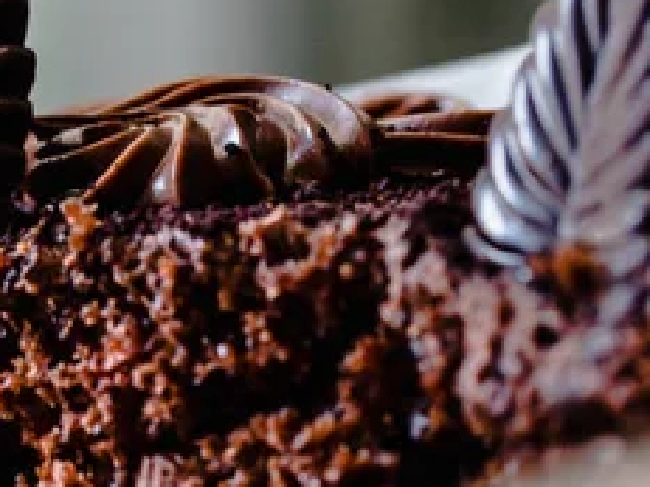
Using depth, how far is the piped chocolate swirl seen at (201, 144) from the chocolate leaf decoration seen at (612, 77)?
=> ~4.7 cm.
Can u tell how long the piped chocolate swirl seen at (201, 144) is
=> ~3.2 cm.
